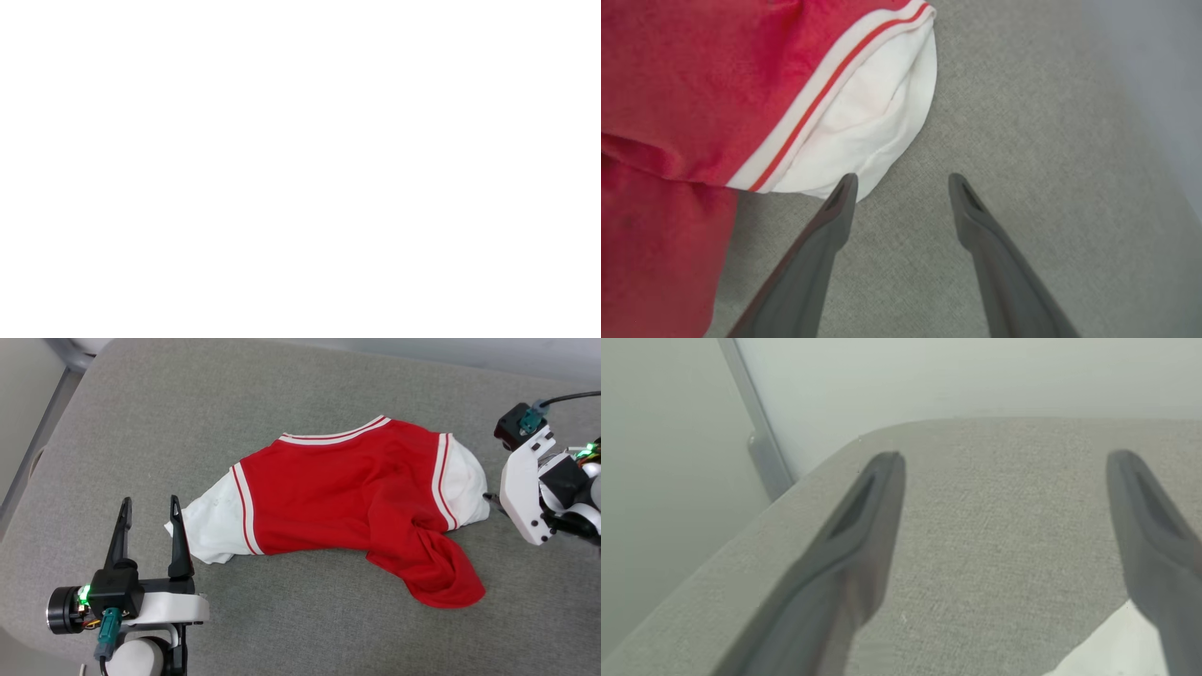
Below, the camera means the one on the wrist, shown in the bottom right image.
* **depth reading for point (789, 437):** 0.95 m.
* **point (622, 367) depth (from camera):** 0.72 m.
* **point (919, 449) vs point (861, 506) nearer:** Point (861, 506).
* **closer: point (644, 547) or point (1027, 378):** Point (1027, 378).
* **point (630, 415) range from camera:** 0.75 m.
